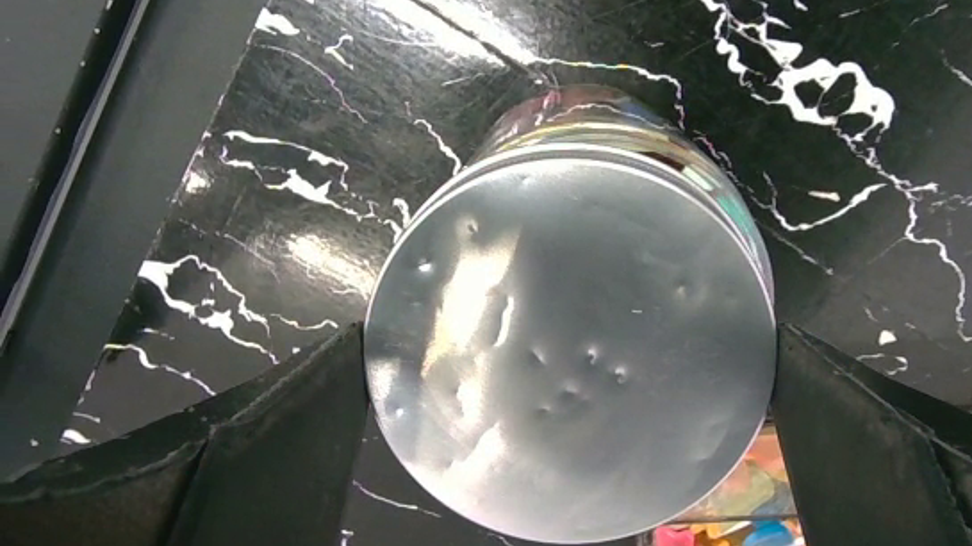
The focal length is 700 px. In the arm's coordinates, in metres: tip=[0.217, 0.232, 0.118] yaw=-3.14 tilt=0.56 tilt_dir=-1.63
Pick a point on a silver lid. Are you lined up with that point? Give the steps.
Silver lid: pixel (573, 336)
Where the gripper would land: (569, 341)
Offset right in the picture ~ 0.000 m
Offset up in the picture ~ 0.006 m
Picture right, in the arm's axes = (cos(yaw), sin(yaw)) = (cos(-3.14), sin(-3.14)) = (-1.000, -0.002)
Picture up, in the arm's axes = (-sin(yaw), cos(yaw)) = (0.002, -1.000)
Move = offset right * picture right + offset up * picture up = 0.000 * (-1.000, -0.002) + 0.006 * (0.002, -1.000) = (0.000, -0.006) m
Goal = tip + move = (0.217, 0.232) + (0.000, -0.006) = (0.217, 0.226) m
Length of the move = sqrt(0.000**2 + (-0.006)**2) = 0.006 m
Lined up (within 0.02 m)? 0.006 < 0.02, so yes
